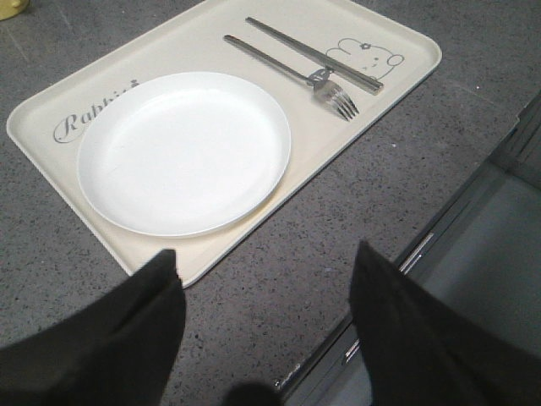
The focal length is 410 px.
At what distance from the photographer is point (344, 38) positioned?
462 mm

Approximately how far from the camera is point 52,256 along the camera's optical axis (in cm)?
32.7

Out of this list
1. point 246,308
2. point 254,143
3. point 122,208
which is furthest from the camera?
point 254,143

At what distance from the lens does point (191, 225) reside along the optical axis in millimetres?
330

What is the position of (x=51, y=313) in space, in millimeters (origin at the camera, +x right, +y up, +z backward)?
(-158, -93, -300)

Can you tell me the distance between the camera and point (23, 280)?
316 mm

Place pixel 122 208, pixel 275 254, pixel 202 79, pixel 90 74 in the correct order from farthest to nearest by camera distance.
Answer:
pixel 90 74
pixel 202 79
pixel 122 208
pixel 275 254

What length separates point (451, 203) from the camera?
347mm

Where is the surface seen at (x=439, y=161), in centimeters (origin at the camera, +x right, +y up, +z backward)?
(14.7, 2.0, -36.2)

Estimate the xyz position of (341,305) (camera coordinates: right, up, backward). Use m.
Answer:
(0.050, -0.086, -0.294)

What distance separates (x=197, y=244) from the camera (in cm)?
32.3

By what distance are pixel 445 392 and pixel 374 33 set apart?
0.451m

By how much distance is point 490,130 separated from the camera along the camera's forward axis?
1.242 ft

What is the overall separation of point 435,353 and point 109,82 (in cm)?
43.6

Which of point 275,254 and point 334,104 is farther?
point 334,104

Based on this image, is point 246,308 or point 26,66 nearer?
point 246,308

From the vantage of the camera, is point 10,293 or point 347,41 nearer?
point 10,293

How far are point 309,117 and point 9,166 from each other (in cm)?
28.0

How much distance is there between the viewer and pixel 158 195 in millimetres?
350

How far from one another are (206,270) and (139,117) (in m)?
0.176

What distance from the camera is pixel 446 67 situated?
430 mm

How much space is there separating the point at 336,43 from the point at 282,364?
33.5 centimetres

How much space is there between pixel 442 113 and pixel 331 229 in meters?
0.166
